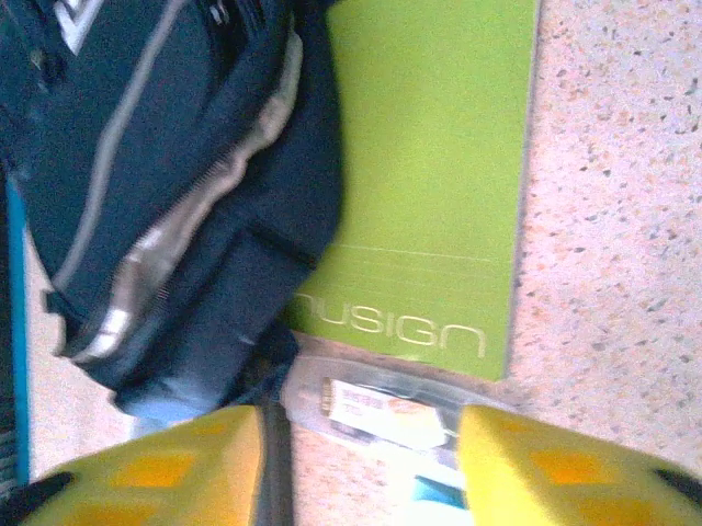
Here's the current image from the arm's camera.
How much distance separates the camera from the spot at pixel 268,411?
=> 257 millimeters
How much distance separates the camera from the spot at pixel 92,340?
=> 238 millimeters
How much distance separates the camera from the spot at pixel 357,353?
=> 236 millimeters
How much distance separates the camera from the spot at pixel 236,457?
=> 76 millimeters
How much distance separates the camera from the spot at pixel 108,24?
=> 266 millimeters
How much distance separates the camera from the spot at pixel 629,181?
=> 160 millimeters
